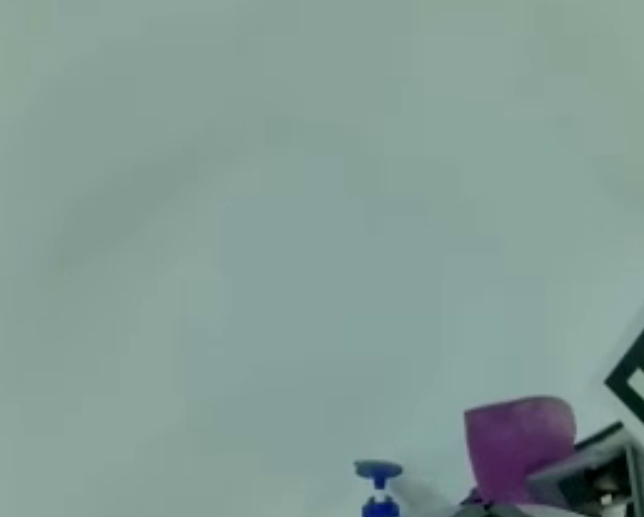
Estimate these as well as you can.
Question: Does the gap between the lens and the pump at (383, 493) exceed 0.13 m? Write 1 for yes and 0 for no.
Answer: 1

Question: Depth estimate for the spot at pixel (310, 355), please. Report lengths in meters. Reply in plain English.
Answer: The estimated depth of the spot at pixel (310, 355) from the camera is 0.342 m.

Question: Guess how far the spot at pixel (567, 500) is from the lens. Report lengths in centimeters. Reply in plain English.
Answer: The spot at pixel (567, 500) lies at roughly 15.3 cm from the camera.

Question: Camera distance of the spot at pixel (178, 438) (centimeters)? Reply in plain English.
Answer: The spot at pixel (178, 438) is at a depth of 33.7 cm.

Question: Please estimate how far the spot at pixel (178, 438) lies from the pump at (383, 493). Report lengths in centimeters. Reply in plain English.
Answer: The straight-line distance between the spot at pixel (178, 438) and the pump at (383, 493) is 19.2 cm.

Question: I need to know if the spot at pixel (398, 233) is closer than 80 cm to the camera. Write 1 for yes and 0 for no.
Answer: 1

